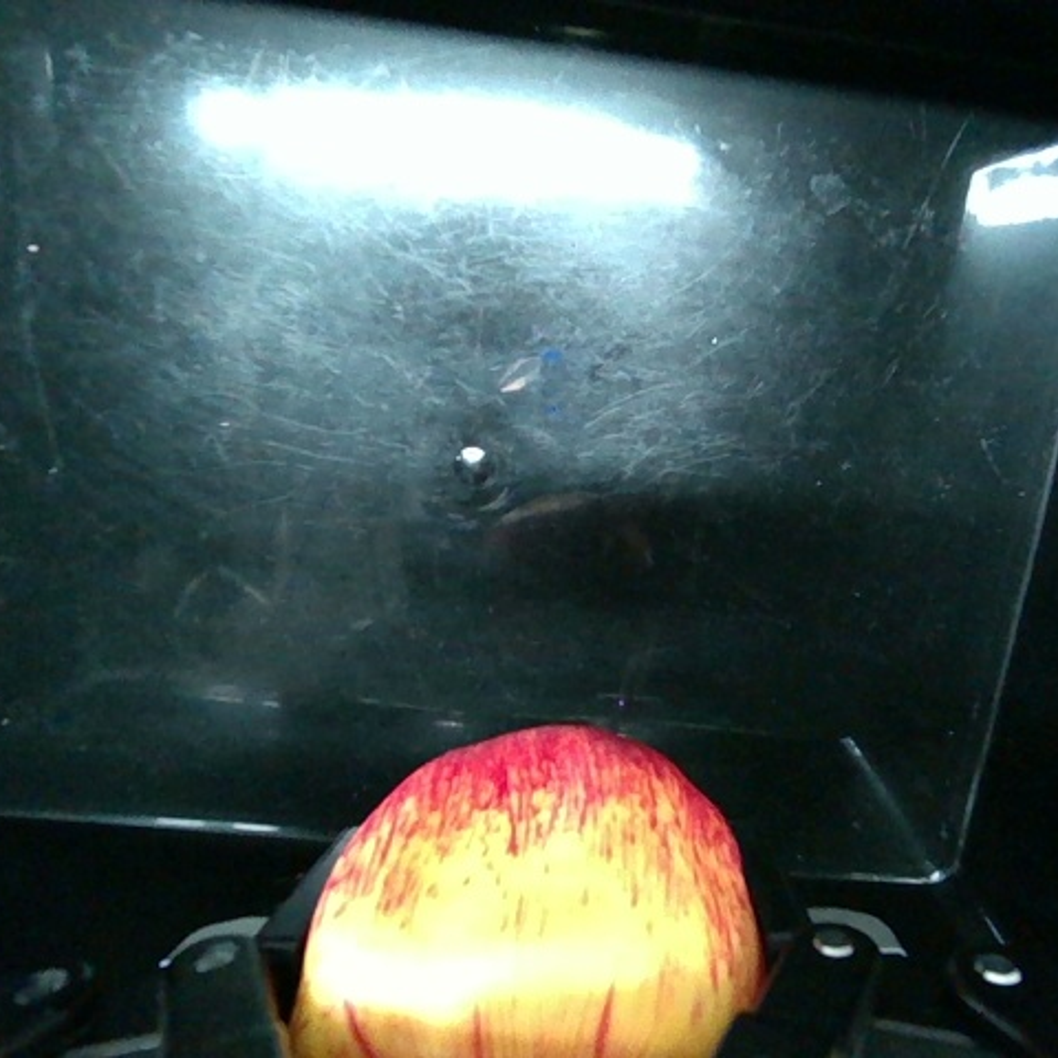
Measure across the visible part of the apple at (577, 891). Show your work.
Actual span ≈ 5.8 cm
Endpoints: (322, 891), (748, 891)
Span in the image = 748 - 322 = 426 px
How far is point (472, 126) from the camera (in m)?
0.196
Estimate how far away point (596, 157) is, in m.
0.199
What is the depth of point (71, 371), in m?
0.205
